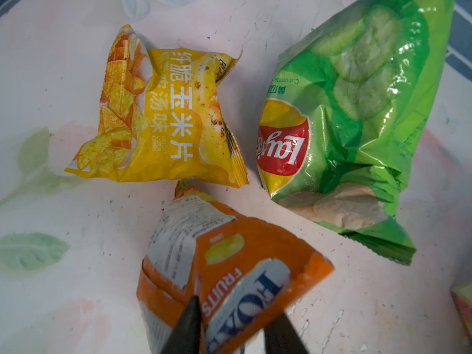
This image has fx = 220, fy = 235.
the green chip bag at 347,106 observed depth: 0.147m
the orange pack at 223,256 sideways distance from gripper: 0.004m to the left
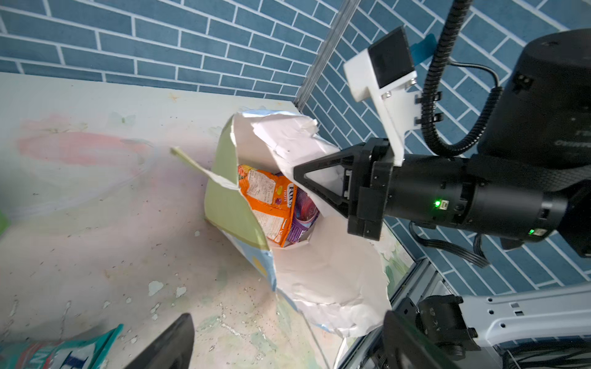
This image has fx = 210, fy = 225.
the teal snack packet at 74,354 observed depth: 0.199m
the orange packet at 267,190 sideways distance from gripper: 0.039m to the left
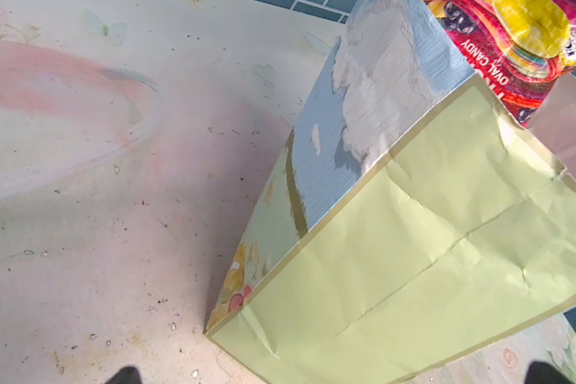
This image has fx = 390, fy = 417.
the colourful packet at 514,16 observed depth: 0.220m
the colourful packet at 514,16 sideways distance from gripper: 0.102m to the right
